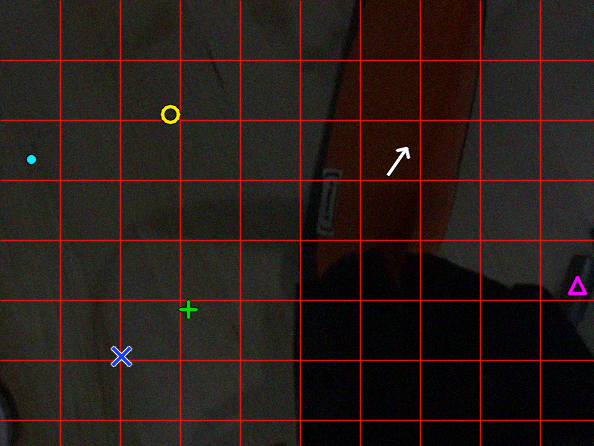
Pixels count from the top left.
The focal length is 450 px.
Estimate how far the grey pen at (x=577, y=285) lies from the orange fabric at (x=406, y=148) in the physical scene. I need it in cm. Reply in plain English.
16.6cm or so.
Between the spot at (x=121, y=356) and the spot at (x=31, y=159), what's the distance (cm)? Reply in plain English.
It comes to 14.8cm.
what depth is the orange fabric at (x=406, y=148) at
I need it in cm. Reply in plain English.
Roughly 19.7cm from the viewpoint.
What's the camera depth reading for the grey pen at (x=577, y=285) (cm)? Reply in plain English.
Looks like 28.1cm.
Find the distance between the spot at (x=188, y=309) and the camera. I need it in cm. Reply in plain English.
Roughly 29.9cm from the viewpoint.
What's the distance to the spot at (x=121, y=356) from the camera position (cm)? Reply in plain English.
30.0cm, roughly.
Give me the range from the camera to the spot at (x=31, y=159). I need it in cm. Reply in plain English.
Looks like 30.4cm.
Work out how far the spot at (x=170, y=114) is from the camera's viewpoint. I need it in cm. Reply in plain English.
About 30.2cm from the camera.
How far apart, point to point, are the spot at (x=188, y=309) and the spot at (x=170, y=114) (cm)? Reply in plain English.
Estimated: 13.1cm.
